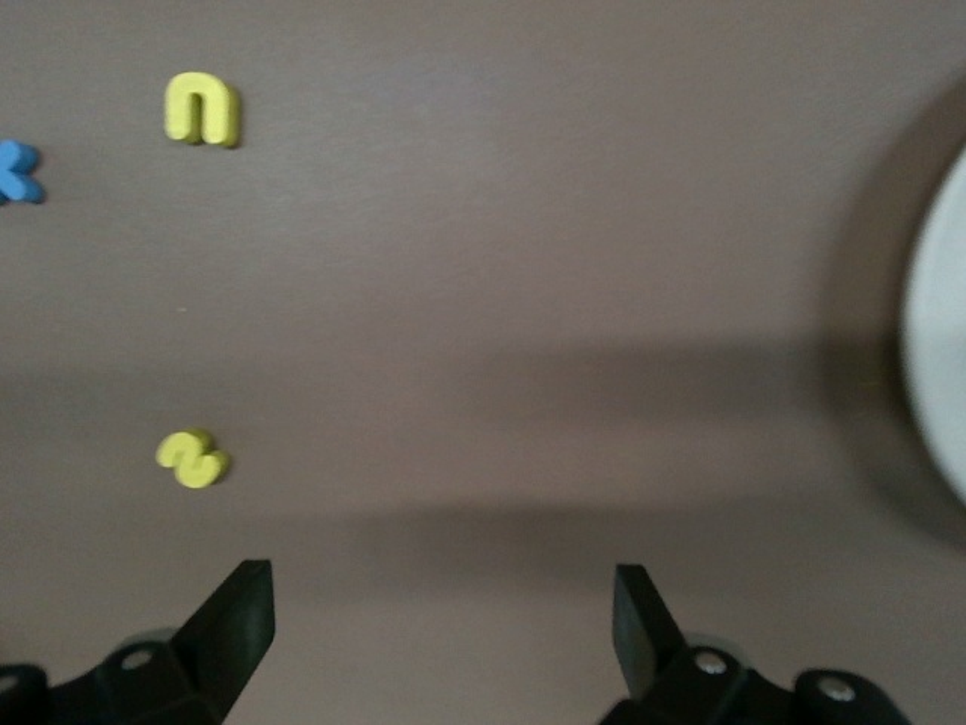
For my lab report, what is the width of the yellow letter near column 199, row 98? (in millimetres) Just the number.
27
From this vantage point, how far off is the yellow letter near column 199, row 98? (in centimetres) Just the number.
21.6
